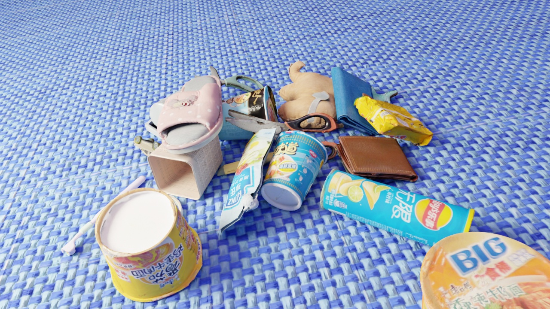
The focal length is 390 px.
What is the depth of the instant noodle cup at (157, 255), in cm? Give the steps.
Edge pixels: (129, 191), (169, 295)
Real size parallel to the image plane ~ 16.0 cm
Apparent size = sqrt((169 - 129)**2 + (295 - 191)**2) = 111 px
Depth = focal length * real size / apparent size = 390 * 16.0 / 111 = 56.2 cm
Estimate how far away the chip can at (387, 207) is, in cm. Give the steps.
Edge pixels: (321, 190), (467, 232)
Real size parallel to the image plane ~ 22.9 cm
Apparent size = sqrt((467 - 321)**2 + (232 - 190)**2) = 152 px
Depth = focal length * real size / apparent size = 390 * 22.9 / 152 = 58.8 cm
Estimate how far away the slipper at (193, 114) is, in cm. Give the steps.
Edge pixels: (194, 78), (194, 151)
Real size parallel to the image plane ~ 13.5 cm
Apparent size = 151 - 78 = 73 px
Depth = focal length * real size / apparent size = 390 * 13.5 / 73 = 72.1 cm
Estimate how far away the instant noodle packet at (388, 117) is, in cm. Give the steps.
Edge pixels: (356, 107), (432, 133)
Real size parallel to the image plane ~ 15.1 cm
Apparent size = sqrt((432 - 356)**2 + (133 - 107)**2) = 80 px
Depth = focal length * real size / apparent size = 390 * 15.1 / 80 = 73.6 cm
